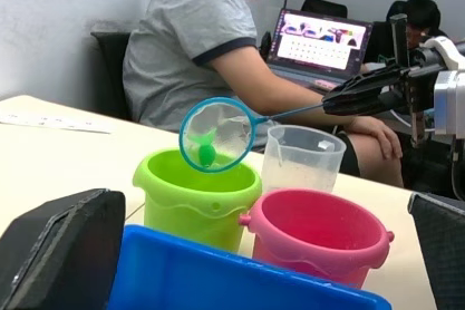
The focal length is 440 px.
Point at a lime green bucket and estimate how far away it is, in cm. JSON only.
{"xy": [194, 205], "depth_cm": 35.7}
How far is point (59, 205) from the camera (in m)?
0.077
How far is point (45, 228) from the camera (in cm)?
7.0
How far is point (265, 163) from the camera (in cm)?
50.6
